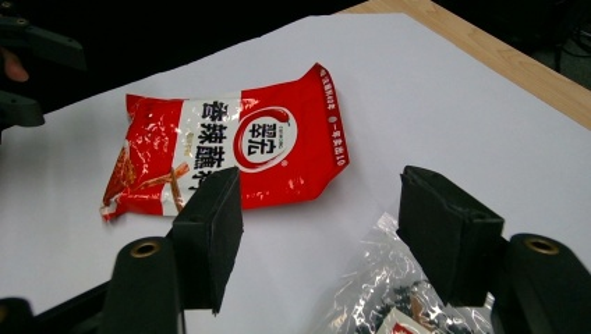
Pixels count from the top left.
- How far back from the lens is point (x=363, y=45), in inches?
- about 14.6 inches
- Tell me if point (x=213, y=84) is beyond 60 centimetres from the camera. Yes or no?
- no
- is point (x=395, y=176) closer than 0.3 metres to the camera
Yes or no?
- yes
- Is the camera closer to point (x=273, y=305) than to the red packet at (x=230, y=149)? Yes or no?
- yes
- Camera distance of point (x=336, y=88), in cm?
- about 33.1 centimetres
